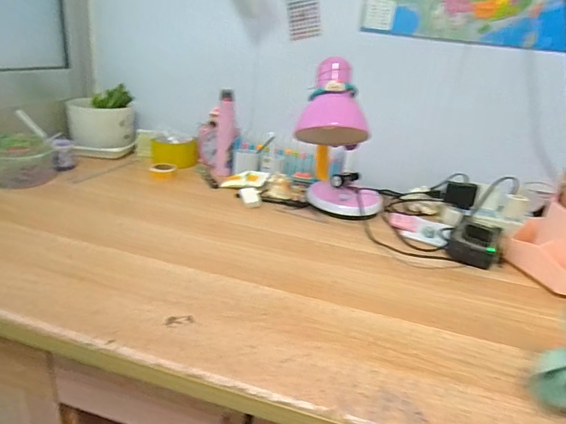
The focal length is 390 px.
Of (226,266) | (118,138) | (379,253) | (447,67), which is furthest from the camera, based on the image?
(118,138)

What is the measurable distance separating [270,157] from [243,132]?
98 millimetres

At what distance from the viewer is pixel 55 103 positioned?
952 millimetres

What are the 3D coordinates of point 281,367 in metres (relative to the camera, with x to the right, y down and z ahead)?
(-0.001, 0.149, 0.367)

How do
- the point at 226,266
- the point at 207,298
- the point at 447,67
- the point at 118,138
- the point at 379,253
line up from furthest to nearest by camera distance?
1. the point at 118,138
2. the point at 447,67
3. the point at 379,253
4. the point at 226,266
5. the point at 207,298

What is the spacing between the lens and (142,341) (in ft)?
1.230

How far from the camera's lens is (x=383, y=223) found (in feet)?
2.272

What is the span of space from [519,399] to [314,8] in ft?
2.343

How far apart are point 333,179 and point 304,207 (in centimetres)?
8.2

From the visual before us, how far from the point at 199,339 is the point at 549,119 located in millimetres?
731

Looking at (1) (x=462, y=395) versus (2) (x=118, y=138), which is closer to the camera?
(1) (x=462, y=395)

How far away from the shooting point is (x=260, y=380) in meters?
0.347

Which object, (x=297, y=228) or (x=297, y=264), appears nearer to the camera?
(x=297, y=264)

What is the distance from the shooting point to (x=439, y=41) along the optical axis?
28.76 inches

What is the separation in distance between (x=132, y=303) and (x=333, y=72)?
42.7 centimetres

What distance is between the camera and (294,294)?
0.479 metres

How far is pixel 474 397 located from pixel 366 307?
14.4cm

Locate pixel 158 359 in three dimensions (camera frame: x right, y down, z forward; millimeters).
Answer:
(-116, 137, 354)

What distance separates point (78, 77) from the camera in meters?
0.894

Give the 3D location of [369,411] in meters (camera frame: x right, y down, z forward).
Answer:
(0.074, 0.173, 0.335)

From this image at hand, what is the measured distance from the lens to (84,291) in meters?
0.438

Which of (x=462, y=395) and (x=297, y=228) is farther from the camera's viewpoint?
(x=297, y=228)

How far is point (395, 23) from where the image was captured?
732 millimetres
